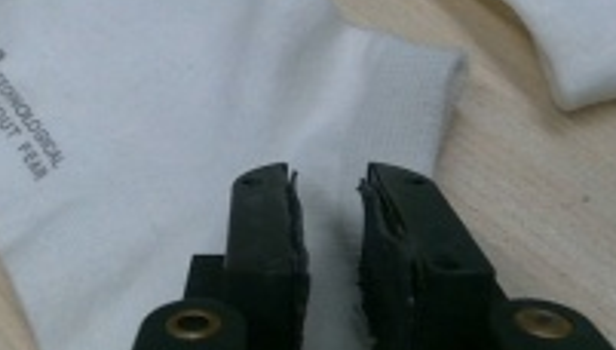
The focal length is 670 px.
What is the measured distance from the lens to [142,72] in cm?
13.7

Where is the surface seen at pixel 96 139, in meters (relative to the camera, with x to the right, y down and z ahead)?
(-0.043, -0.007, 0.132)

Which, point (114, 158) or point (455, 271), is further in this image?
point (114, 158)

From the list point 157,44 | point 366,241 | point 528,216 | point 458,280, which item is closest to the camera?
point 458,280

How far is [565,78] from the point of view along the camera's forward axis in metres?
0.122

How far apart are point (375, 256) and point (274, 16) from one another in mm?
58

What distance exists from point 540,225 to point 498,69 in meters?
0.033

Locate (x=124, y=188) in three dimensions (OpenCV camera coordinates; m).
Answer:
(-0.032, 0.002, 0.113)

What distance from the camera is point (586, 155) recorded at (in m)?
0.124

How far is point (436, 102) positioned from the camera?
0.113 m

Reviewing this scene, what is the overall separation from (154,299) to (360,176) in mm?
36

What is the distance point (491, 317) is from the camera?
70mm

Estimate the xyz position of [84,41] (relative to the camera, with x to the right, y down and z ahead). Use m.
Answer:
(-0.049, -0.029, 0.142)

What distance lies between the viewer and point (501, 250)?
4.61 inches

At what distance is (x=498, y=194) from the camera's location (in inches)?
4.80

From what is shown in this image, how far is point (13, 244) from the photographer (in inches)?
4.89

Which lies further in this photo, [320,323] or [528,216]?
[528,216]

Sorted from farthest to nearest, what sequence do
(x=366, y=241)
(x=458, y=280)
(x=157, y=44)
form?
1. (x=157, y=44)
2. (x=366, y=241)
3. (x=458, y=280)

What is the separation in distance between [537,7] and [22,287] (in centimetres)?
10.9

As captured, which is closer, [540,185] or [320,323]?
[320,323]

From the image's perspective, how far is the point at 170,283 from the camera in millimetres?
99

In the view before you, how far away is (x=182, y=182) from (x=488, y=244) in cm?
5.4
